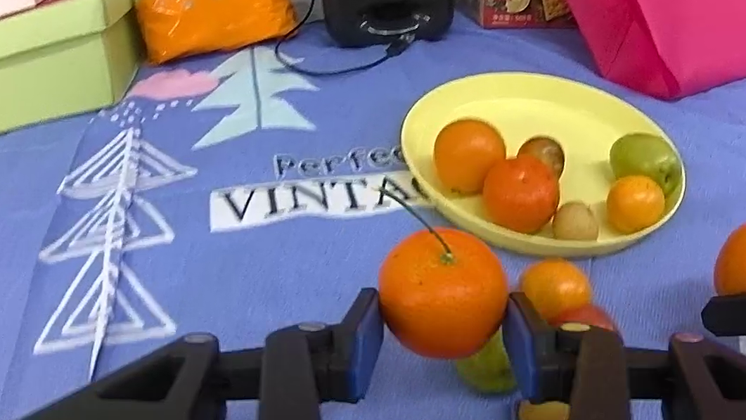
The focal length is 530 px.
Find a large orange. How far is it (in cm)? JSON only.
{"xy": [441, 303], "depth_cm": 13.5}
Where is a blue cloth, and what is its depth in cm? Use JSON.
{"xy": [245, 129], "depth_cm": 34.6}
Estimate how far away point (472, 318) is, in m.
0.136
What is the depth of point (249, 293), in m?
0.232
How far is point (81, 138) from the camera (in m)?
0.314
